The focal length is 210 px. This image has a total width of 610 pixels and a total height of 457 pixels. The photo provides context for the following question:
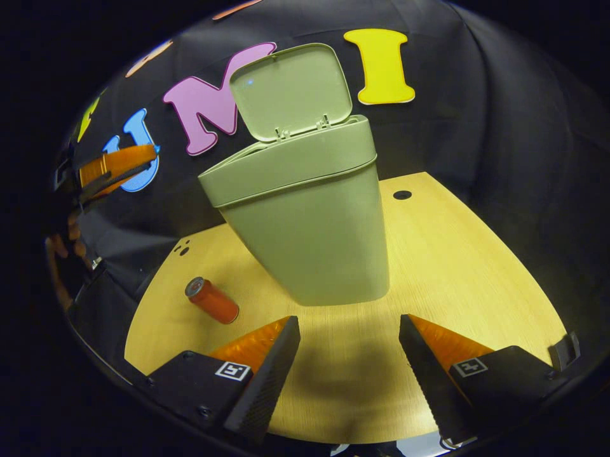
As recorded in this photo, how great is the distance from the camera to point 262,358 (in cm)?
8.8

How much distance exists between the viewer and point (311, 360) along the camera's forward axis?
0.838 feet

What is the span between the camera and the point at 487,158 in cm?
44.2

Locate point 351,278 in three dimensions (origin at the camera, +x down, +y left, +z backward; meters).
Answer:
(0.080, -0.062, -0.271)

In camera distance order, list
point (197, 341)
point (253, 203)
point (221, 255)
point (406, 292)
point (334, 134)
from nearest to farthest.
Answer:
point (334, 134), point (253, 203), point (406, 292), point (197, 341), point (221, 255)

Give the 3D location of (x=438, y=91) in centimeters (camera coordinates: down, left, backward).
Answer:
(-44.2, -33.2, -34.7)

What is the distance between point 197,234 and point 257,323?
67.1cm

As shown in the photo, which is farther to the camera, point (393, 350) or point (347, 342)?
point (347, 342)

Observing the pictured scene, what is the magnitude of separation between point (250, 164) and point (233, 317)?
355 mm

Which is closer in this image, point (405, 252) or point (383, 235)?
point (383, 235)

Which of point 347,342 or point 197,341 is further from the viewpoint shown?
point 197,341

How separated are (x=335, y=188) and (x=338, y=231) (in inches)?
2.30

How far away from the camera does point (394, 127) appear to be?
46.4cm

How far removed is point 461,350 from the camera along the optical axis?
0.065 m

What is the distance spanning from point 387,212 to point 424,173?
0.844 feet

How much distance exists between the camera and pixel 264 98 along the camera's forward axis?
0.288 m

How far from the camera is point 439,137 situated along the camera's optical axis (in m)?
0.460

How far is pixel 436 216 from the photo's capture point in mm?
407

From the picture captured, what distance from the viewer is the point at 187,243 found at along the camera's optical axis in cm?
83.5

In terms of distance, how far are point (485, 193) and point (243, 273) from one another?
85.1 cm

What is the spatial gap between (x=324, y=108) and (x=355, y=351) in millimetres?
444

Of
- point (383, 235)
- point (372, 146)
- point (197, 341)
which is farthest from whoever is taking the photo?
point (197, 341)

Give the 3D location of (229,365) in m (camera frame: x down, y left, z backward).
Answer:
(0.072, 0.041, -0.072)
